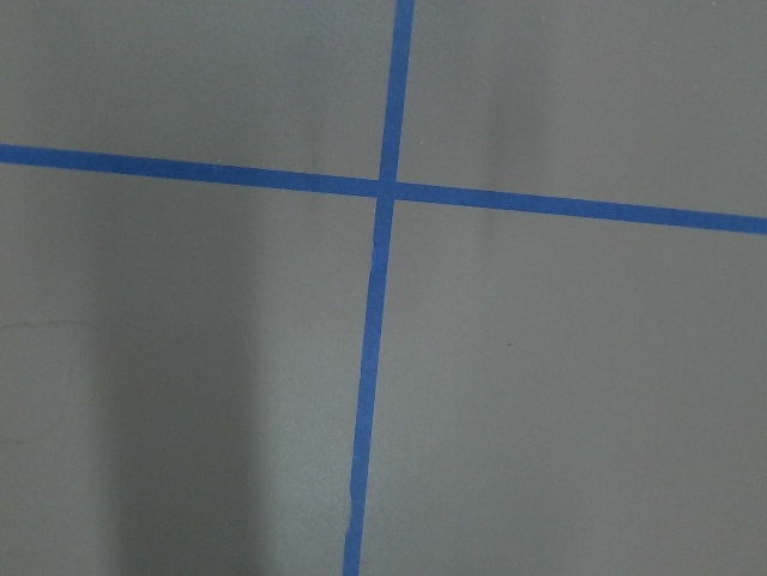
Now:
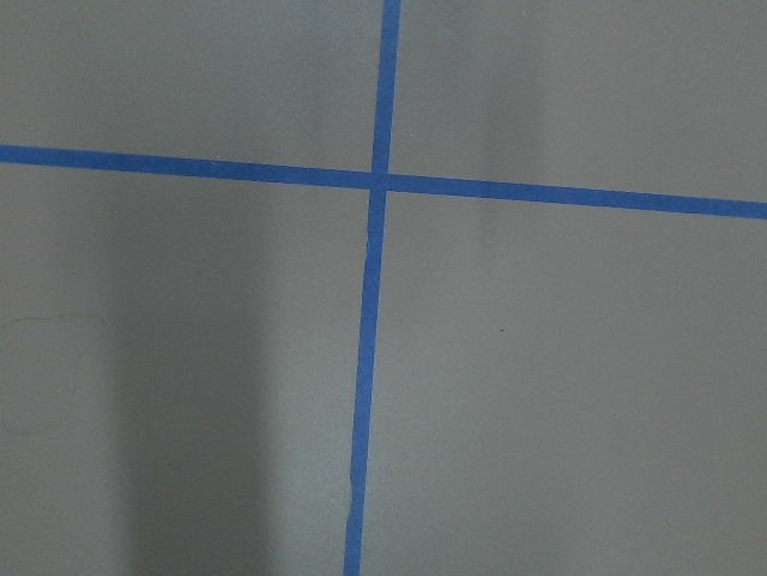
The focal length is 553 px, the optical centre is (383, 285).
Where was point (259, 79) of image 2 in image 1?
[264, 80]
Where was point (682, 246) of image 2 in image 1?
[692, 262]
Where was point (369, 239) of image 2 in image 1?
[375, 249]
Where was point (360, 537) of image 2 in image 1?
[358, 550]
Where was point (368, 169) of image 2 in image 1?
[376, 177]
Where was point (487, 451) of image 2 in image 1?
[489, 465]
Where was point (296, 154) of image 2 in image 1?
[301, 159]
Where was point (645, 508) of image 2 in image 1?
[645, 522]
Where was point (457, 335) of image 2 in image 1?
[462, 348]
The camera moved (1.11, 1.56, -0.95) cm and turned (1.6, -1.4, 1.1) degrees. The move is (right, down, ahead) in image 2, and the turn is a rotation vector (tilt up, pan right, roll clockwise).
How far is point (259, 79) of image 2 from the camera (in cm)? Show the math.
Same point in image 1: (264, 80)
Lens distortion: small
Without the rotation = (264, 80) rotated by (-1.6, 1.4, -1.1) degrees = (275, 101)
Parallax in y = 101 - 79 = 22 px
Pixels from centre = 101 - 285 = -184 px
Depth = (focal length * move down - pixels from centre * move ahead) / parallax = (553 * 1.56 - (-184) * (-0.95)) / 22 = (862.68 - 174.8) / 22 = 687.88 / 22 = 31.3 cm
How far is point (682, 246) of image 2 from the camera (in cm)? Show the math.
Same point in image 1: (692, 262)
Lens distortion: small
Without the rotation = (692, 262) rotated by (-1.6, 1.4, -1.1) degrees = (709, 271)
Parallax in x = 709 - 682 = 27 px
Pixels from centre = 709 - 383 = 326 px
Depth = (focal length * move right - pixels from centre * move ahead) / parallax = (553 * 1.11 - 326 * (-0.95)) / 27 = (613.83 - (-309.7)) / 27 = 923.53 / 27 = 34.2 cm
